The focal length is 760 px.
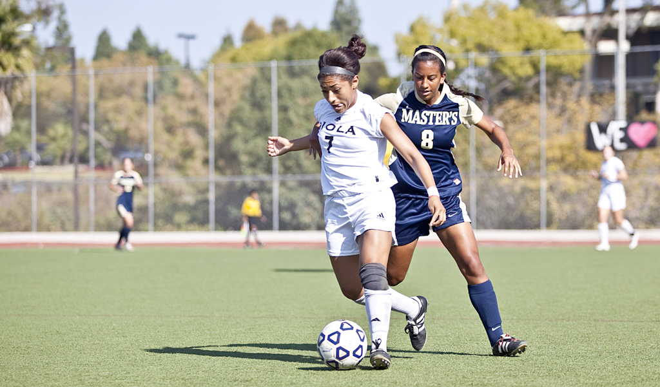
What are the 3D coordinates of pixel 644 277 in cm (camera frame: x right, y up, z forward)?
(447, -119, 1079)

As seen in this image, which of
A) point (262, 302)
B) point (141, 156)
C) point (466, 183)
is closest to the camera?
point (262, 302)

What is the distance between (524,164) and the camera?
2266cm

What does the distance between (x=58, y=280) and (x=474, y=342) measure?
743cm

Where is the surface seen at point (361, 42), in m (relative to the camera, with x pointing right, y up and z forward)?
(0.23, 1.09, 5.44)

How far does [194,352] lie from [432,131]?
2.31 meters

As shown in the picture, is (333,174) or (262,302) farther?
(262,302)

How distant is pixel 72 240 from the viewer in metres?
22.7

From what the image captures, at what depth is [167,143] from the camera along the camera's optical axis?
2625 cm

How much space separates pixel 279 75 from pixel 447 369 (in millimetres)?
20968

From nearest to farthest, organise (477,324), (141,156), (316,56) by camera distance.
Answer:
1. (477,324)
2. (141,156)
3. (316,56)

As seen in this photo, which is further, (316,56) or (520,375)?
(316,56)

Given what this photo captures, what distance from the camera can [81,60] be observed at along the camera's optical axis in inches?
2232

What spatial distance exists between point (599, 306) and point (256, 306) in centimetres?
360

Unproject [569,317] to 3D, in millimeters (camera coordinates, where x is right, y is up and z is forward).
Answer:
(2237, -1162, 7082)

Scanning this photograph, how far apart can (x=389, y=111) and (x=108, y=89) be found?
27805 millimetres

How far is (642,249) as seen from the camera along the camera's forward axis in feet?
54.0

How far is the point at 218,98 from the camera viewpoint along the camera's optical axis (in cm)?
2655

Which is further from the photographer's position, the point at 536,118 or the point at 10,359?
the point at 536,118

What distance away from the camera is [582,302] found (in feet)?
26.8

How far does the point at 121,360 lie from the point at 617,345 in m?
3.55

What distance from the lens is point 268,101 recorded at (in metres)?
25.4

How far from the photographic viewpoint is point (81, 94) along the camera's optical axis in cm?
3353
